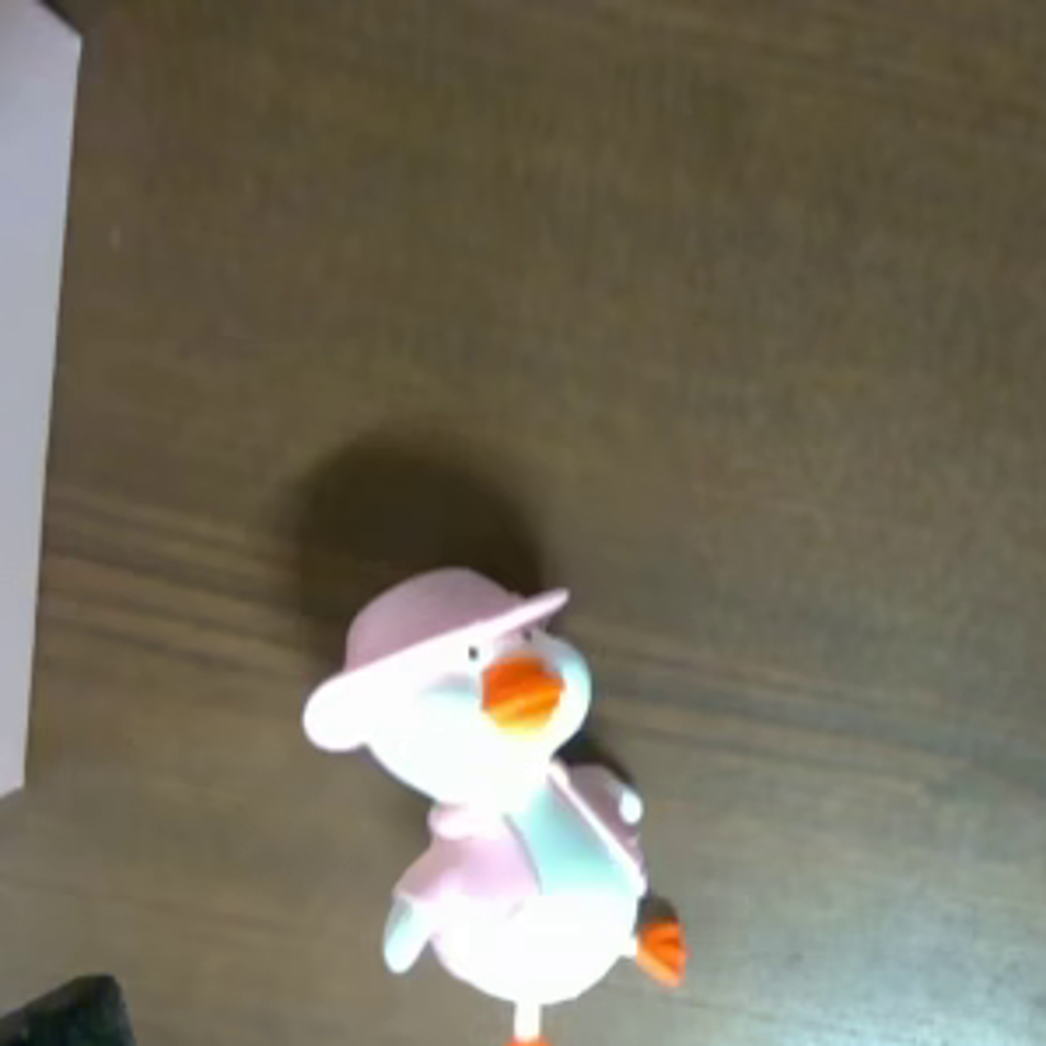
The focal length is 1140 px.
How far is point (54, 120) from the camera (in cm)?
26.0
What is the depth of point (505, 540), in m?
0.294
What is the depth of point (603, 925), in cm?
26.4
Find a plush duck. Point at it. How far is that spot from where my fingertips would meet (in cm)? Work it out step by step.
Where the fingertips would meet: pixel (680, 1042), depth ≈ 9.5 cm
Plush duck: pixel (456, 697), depth ≈ 24.8 cm
Ahead = object depth - fingertip depth = 24.8 - 9.5 = 15.3 cm
Right of the fingertips ≈ -4.9 cm
Down from the fingertips ≈ -1.9 cm
Straight-line distance = √(ahead² + right² + down²) = √(15.3² + (-4.9)² + (-1.9)²) = 16.2 cm
